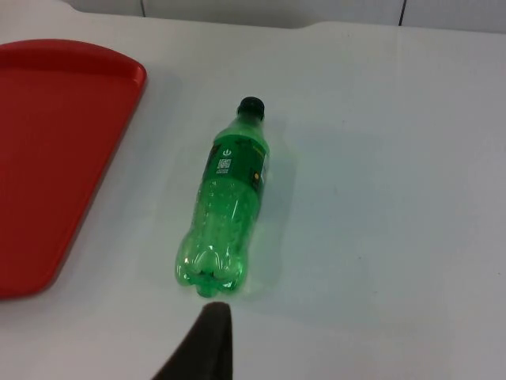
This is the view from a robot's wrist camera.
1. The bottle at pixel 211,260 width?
To grasp the bottle at pixel 211,260, the gripper must open about 6.0 cm.
